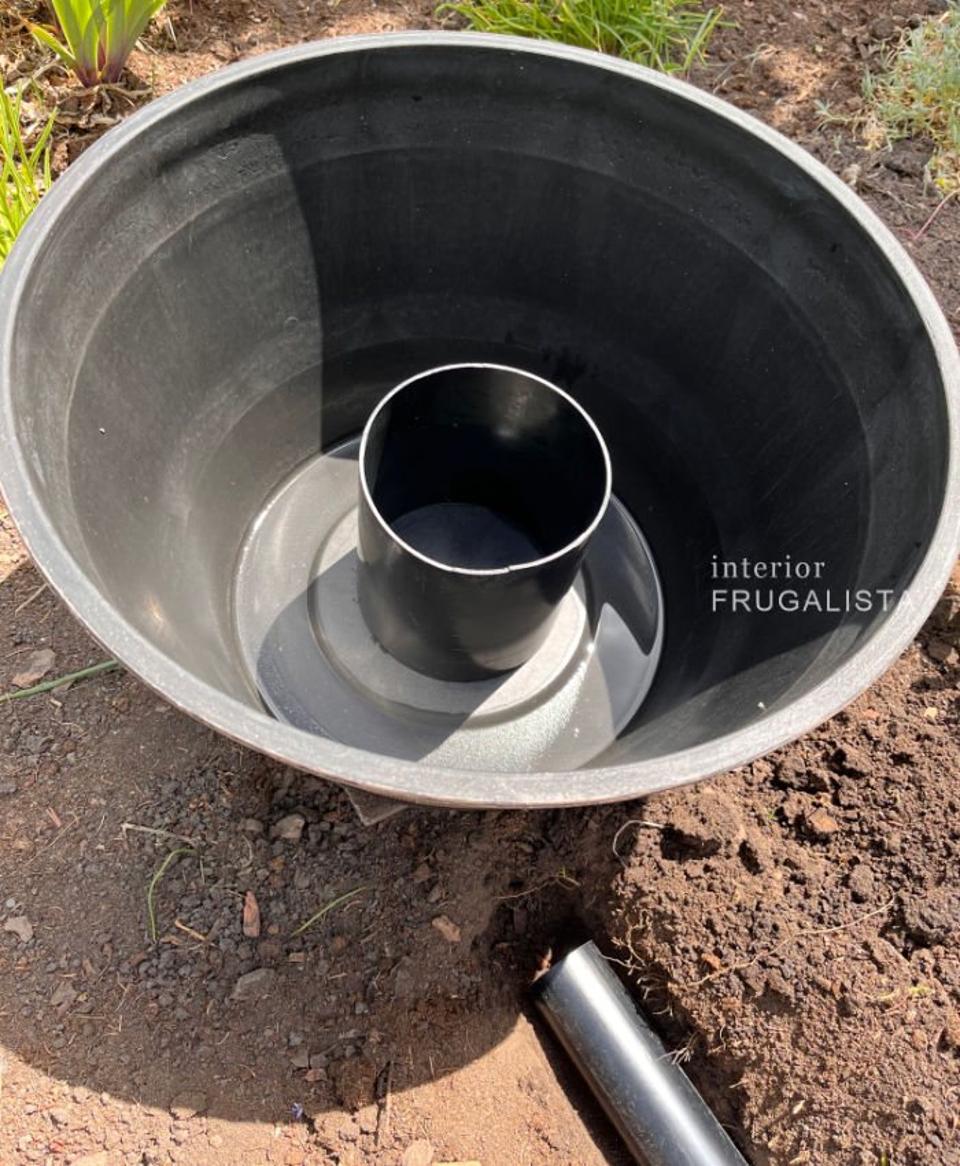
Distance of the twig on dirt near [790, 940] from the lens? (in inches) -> The twig on dirt near [790, 940] sits about 21.6 inches away.
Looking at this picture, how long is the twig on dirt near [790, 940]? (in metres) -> around 0.106 metres
